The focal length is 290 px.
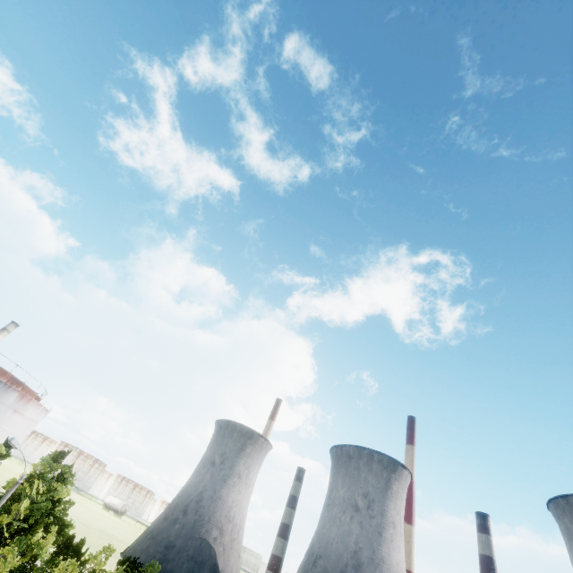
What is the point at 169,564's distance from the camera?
75.4m

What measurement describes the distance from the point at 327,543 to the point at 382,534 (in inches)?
541

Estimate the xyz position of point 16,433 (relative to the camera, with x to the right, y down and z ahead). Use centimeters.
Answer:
(-4970, 2712, 5275)

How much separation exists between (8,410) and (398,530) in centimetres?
9082

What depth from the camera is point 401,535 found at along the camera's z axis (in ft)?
240

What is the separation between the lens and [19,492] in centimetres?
2217

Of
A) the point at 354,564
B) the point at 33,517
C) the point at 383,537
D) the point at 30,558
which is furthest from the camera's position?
the point at 383,537

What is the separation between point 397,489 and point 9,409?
91273mm

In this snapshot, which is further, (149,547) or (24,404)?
(149,547)

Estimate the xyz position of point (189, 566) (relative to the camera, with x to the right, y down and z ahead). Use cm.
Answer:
(-2579, 7428, 7606)

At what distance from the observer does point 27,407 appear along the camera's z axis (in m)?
53.9

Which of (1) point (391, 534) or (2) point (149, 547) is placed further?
(2) point (149, 547)

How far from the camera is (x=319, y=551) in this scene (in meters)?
70.0

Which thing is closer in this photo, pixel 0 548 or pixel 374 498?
pixel 0 548

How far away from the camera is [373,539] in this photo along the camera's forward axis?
68812 mm

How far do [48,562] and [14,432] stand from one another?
50930mm

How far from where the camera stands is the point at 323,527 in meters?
74.7

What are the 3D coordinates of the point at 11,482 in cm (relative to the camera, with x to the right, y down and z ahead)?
(-2077, 1476, 2161)

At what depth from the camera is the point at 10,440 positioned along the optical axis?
18.3 m

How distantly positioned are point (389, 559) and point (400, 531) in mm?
8389

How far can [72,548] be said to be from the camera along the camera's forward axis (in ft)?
58.3

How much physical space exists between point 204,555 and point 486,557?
70.9 meters

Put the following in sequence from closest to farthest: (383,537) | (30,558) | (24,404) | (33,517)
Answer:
(30,558)
(33,517)
(24,404)
(383,537)
